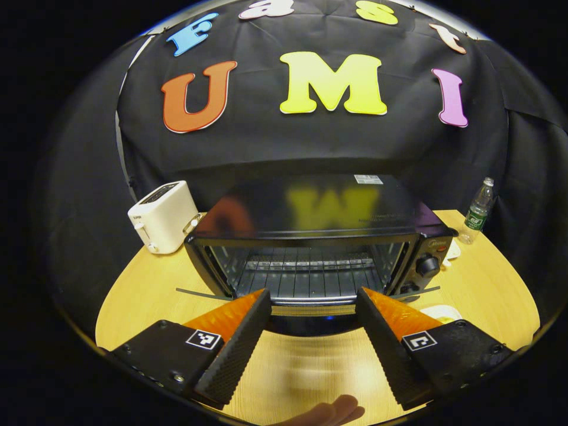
I need to know: is the spot at x=340, y=139 over 30 cm from the camera?
Answer: Yes
Give a pixel on the oven, and its distance along the optical axis in centimeters.
Answer: x=320, y=236, 17.4 cm
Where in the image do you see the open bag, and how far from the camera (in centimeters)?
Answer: No open bag in view
